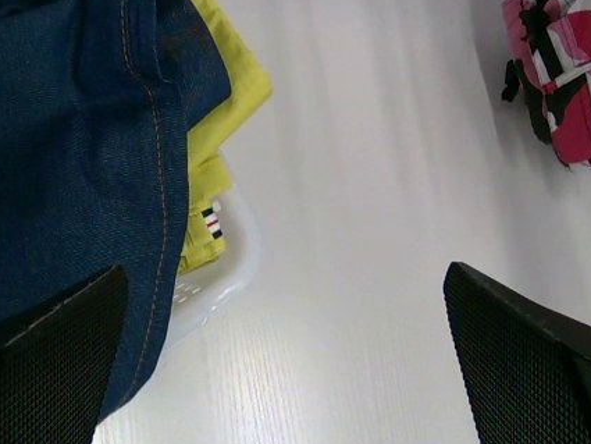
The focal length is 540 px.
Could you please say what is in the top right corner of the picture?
It is a piece of patterned fabric or a fabric item in pinkish red, black and white.

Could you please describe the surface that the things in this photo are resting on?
A smooth, shiny white surface

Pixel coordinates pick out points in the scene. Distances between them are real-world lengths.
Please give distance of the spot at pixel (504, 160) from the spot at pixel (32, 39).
The distance of the spot at pixel (504, 160) from the spot at pixel (32, 39) is about 0.501 metres.

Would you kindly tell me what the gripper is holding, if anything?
Nothing that can be seen

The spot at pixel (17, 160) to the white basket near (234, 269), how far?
From the spot at pixel (17, 160) to the white basket near (234, 269) it is 0.137 metres.

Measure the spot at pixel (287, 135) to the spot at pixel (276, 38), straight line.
In the real scene, the spot at pixel (287, 135) and the spot at pixel (276, 38) are separated by 0.099 metres, point to point.

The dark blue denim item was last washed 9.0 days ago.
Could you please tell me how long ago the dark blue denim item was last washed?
The dark blue denim item was last washed 9.0 days ago.

